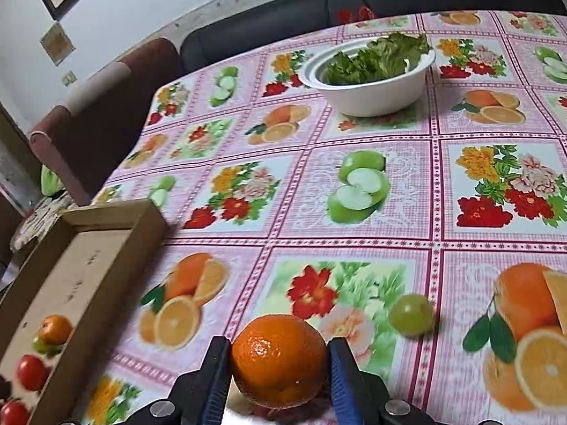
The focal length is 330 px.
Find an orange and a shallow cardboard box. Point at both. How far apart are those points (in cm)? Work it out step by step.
Orange: pixel (278, 352), depth ≈ 10.4 cm
Shallow cardboard box: pixel (81, 272), depth ≈ 33.5 cm
Offset across the image ≈ 22.7 cm
Depth offset = 33.5 - 10.4 = 23.1 cm
Total distance = √(offset across the image² + depth offset²) = √(22.7² + 23.1²) = 32.4 cm
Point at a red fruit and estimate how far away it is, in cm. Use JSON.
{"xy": [13, 413], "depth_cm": 19.7}
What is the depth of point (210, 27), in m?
1.378
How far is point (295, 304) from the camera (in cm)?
20.9
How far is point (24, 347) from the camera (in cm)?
28.9
